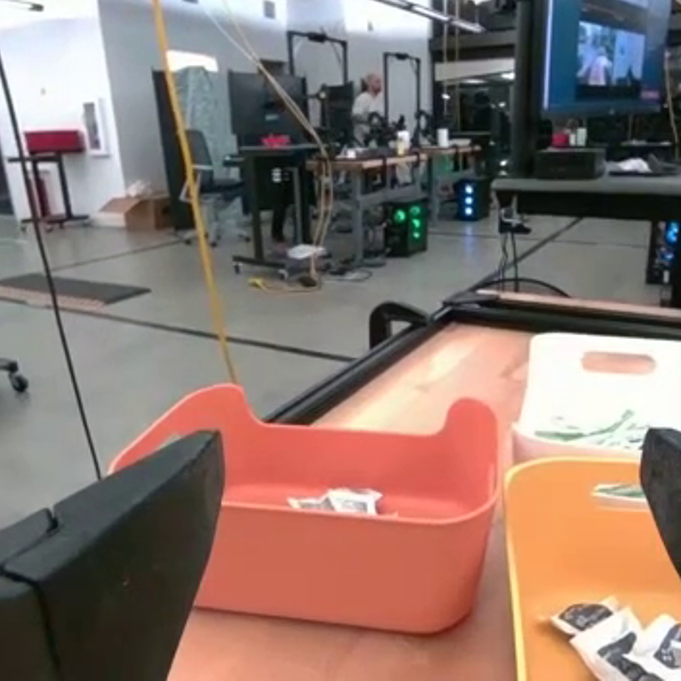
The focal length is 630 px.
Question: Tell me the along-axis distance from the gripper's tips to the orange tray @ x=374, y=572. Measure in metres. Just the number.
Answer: 0.144

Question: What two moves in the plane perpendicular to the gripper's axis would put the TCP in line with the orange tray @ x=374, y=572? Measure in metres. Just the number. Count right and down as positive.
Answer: (-0.010, 0.149)

